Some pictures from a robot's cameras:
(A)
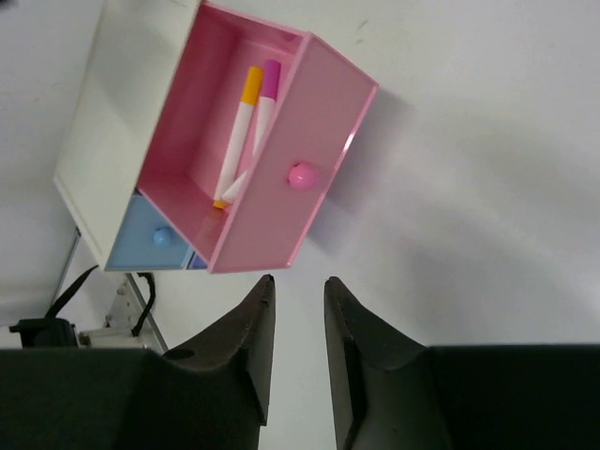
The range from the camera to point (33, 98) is 0.595 metres.
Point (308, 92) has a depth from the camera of 0.207 metres.
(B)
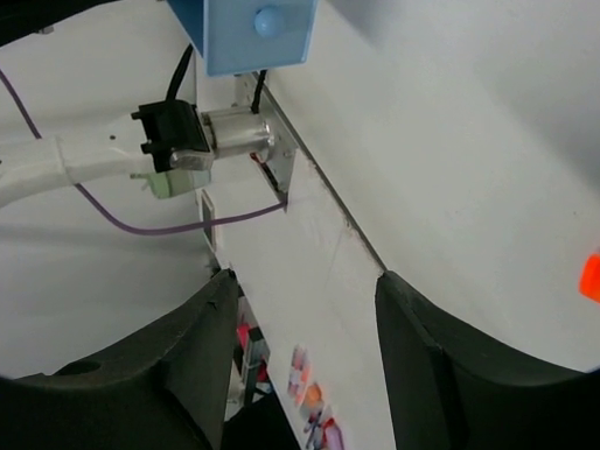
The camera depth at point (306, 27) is 0.308 metres.
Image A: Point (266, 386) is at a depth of 0.108 metres.
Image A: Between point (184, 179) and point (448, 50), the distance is 0.260 metres.
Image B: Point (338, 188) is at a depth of 0.507 metres.
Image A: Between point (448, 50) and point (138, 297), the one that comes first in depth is point (448, 50).
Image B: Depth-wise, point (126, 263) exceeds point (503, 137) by 1.052 metres.
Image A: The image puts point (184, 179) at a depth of 0.356 metres.
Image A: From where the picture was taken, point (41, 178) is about 0.680 metres away.
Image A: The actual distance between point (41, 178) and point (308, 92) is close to 0.686 metres.
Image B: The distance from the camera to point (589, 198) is 0.244 metres.
